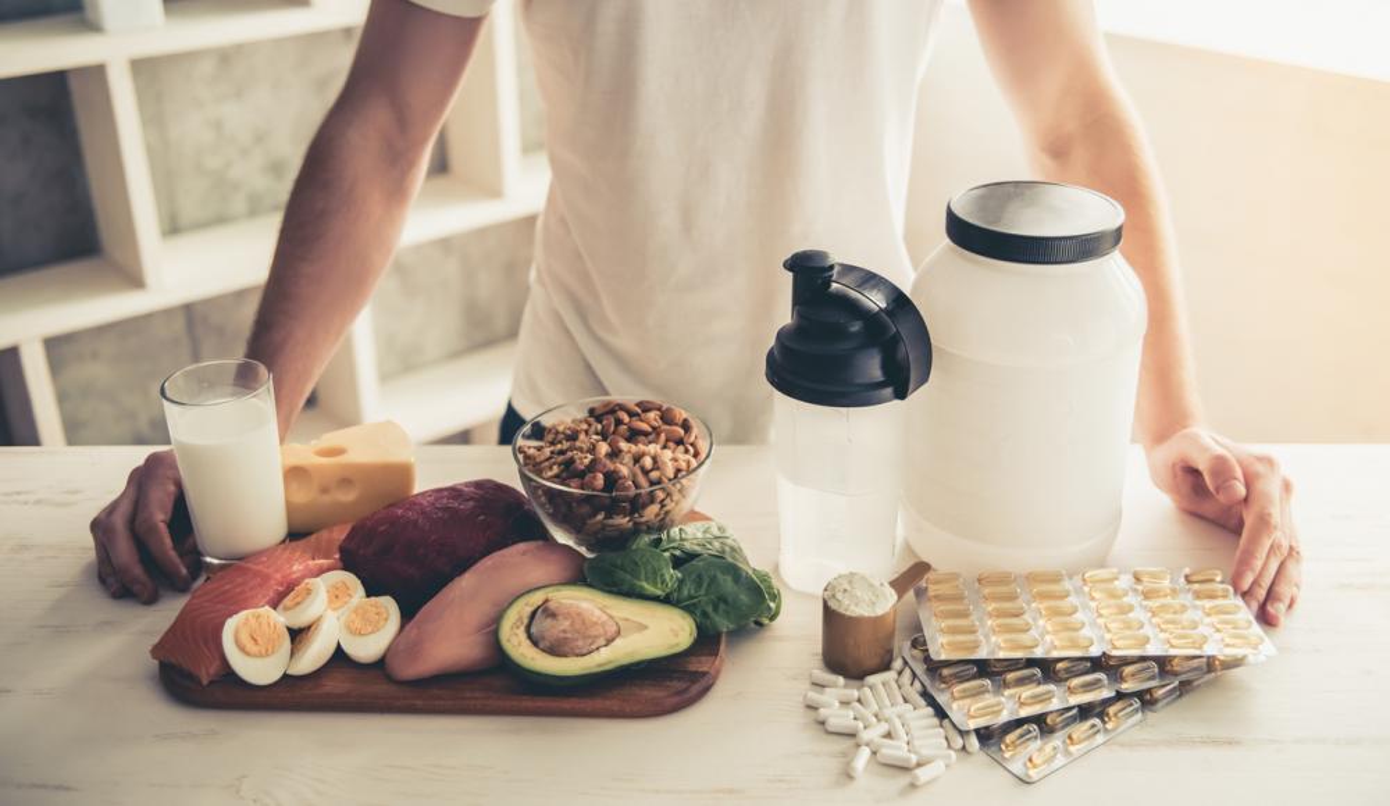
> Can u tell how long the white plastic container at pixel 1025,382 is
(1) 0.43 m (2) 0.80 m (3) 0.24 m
(3) 0.24 m
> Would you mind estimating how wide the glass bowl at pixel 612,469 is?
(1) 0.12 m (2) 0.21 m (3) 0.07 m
(1) 0.12 m
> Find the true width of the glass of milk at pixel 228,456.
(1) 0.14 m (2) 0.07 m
(2) 0.07 m
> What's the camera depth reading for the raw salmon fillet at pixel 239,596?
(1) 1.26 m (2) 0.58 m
(1) 1.26 m
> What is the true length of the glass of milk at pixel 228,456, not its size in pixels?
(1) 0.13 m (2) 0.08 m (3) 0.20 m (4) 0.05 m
(1) 0.13 m
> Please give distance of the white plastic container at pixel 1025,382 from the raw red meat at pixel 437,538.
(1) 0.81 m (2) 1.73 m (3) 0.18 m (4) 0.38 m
(4) 0.38 m
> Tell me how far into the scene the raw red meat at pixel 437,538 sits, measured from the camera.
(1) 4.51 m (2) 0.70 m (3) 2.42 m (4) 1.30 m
(4) 1.30 m
